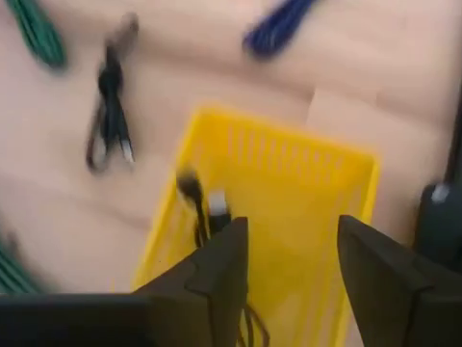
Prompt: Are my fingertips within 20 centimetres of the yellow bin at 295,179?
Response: yep

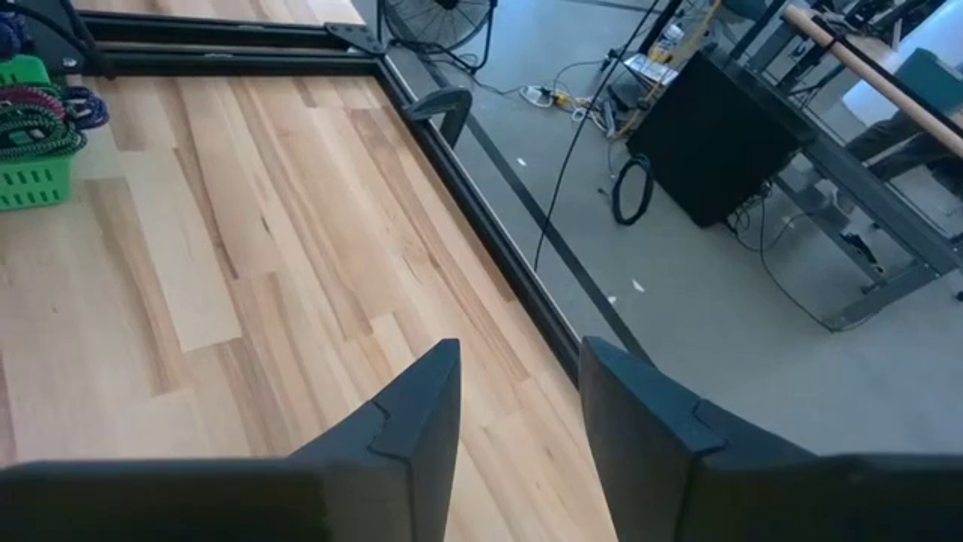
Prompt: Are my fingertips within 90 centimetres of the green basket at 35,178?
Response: yep

